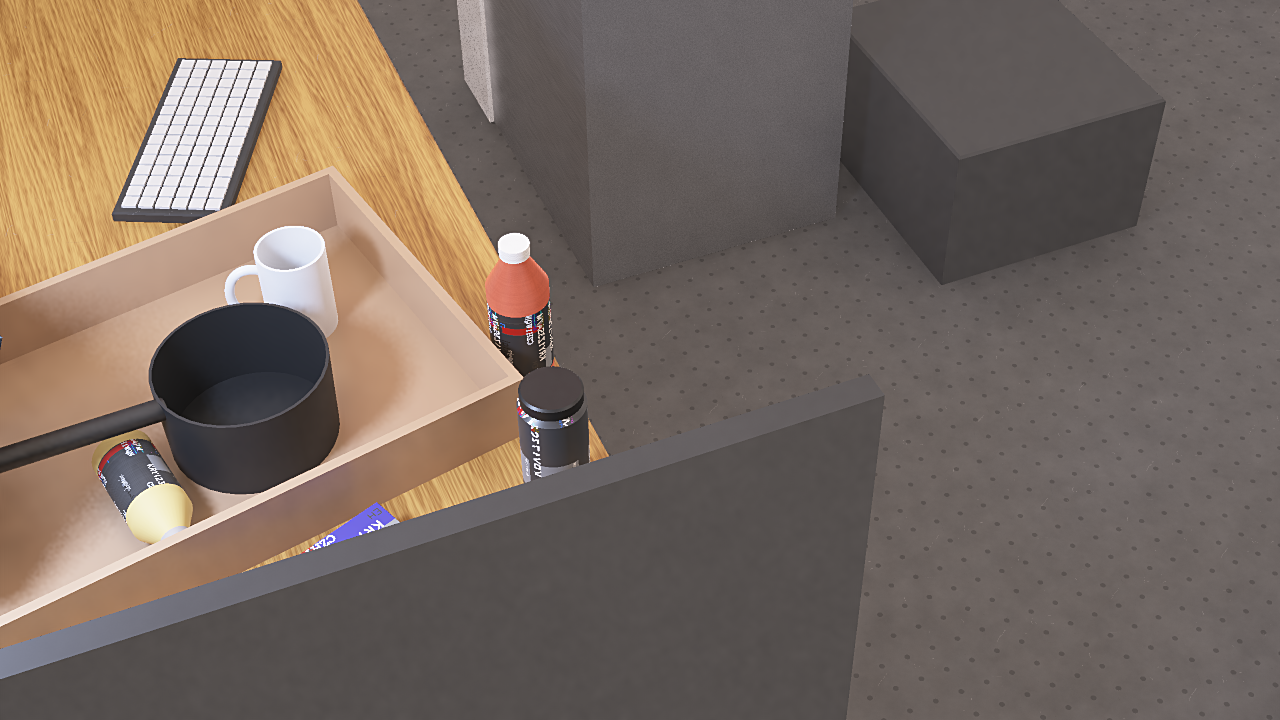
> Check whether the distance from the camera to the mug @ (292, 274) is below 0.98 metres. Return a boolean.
false
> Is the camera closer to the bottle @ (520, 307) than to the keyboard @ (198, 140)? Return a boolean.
true
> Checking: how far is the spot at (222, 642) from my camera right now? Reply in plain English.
The estimated depth of the spot at (222, 642) from the camera is 0.98 metres.
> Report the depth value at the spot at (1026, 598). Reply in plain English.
From the lens, the spot at (1026, 598) is about 2.50 metres away.
